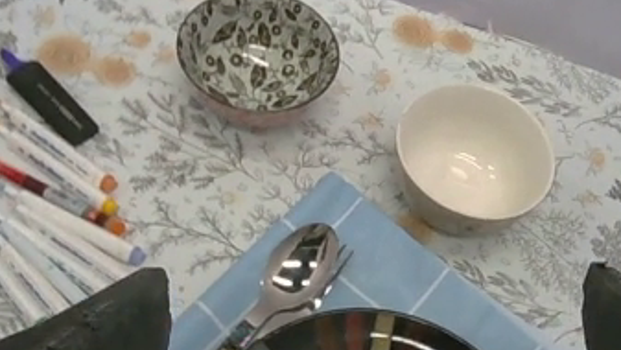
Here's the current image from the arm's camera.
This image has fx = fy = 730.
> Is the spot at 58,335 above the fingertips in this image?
No.
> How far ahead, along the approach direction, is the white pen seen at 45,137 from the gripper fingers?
27.2 cm.
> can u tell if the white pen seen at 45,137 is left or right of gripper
Left.
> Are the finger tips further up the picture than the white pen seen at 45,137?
No.
